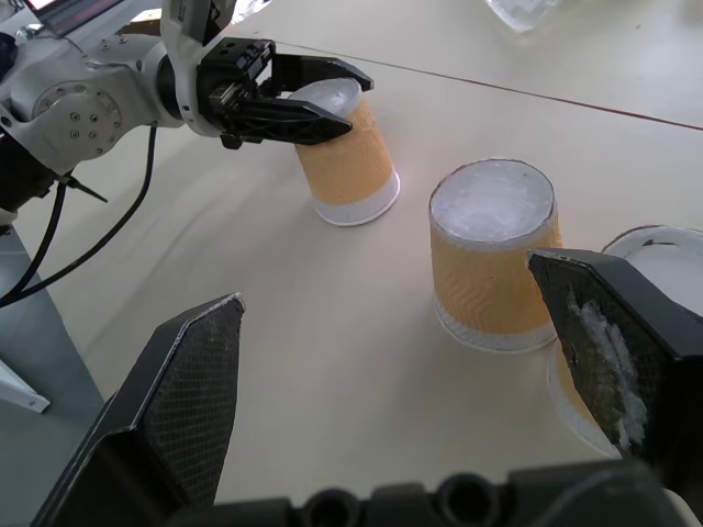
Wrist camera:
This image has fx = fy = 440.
Of the spot at pixel (600, 85) and the spot at pixel (688, 127), the more remote from the camera is the spot at pixel (600, 85).
The spot at pixel (120, 302) appears at a camera distance of 34.3 centimeters.
The spot at pixel (398, 455) is farther from the camera than the spot at pixel (226, 355) by 12.6 centimeters.
Comparing how far the spot at pixel (275, 256) and the spot at pixel (255, 158) are from the camera, the farther is the spot at pixel (255, 158).
